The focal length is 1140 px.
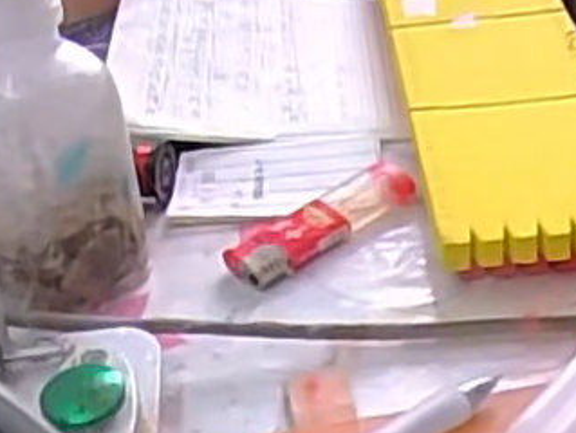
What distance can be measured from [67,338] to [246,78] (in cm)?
20.8

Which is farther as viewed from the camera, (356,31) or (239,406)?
(356,31)

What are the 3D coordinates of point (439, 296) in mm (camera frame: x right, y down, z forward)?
(55, 29, 425)

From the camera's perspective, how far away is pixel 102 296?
430mm

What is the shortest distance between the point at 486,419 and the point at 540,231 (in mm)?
74

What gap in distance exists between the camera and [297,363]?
0.395m

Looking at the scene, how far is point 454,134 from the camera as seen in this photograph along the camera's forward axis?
46.0 centimetres

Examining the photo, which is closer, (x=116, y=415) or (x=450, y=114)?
(x=116, y=415)

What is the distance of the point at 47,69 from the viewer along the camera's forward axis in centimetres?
39.3

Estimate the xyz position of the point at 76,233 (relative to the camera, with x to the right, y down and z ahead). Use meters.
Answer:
(-0.078, 0.006, 0.420)

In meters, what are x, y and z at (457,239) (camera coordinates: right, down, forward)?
(0.059, 0.008, 0.404)

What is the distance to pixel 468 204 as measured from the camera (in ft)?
1.363

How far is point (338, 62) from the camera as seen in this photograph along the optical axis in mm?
557

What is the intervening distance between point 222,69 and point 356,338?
0.665 ft

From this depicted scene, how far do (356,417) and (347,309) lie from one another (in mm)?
58

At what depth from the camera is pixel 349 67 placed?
55.2cm

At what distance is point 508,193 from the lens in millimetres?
417

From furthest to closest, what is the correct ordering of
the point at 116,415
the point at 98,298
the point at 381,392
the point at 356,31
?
the point at 356,31, the point at 98,298, the point at 381,392, the point at 116,415

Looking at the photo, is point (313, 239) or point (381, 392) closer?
point (381, 392)

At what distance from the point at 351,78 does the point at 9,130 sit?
0.204 m

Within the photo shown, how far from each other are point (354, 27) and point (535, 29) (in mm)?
104

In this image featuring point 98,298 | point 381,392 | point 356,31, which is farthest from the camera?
point 356,31

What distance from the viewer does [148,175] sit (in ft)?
1.533
